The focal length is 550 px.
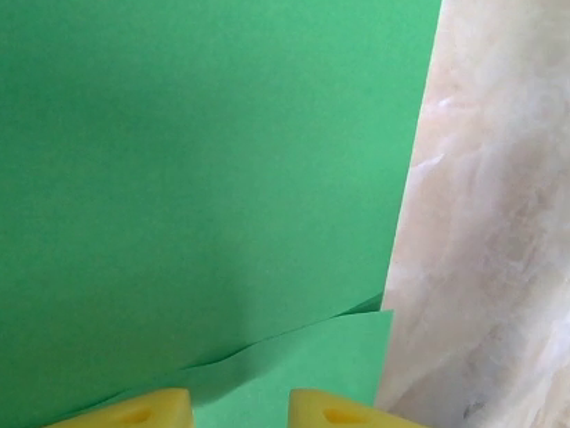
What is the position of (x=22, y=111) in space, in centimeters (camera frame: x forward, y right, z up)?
(5.8, -2.9, 1.1)

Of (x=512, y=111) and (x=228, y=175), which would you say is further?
(x=512, y=111)

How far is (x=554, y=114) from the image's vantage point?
16.1cm

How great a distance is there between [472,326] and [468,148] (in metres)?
0.06

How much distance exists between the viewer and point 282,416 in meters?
0.11

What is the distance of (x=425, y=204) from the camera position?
127mm

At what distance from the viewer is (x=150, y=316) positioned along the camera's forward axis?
0.258 feet

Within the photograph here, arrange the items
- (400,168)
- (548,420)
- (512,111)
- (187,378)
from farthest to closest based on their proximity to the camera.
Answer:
(548,420) → (512,111) → (400,168) → (187,378)

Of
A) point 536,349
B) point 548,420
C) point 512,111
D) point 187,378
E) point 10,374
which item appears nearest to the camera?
point 10,374

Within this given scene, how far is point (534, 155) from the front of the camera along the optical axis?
161 mm

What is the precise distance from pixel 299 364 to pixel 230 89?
0.06 m

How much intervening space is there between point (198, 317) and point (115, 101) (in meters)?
0.04

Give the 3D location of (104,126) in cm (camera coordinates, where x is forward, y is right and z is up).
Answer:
(6.5, -2.2, 1.1)

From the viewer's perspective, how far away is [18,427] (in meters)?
0.07

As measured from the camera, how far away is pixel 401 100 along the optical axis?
10.9 cm

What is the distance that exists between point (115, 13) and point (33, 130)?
1.7cm

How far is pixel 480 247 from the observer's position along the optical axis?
0.15 meters

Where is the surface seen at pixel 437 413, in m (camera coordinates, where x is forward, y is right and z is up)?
(0.169, 0.046, -0.060)

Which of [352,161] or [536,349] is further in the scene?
[536,349]

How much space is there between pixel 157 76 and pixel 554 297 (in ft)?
0.62

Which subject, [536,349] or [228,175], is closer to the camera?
[228,175]

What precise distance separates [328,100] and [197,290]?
3.9 cm

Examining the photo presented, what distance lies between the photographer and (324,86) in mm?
92
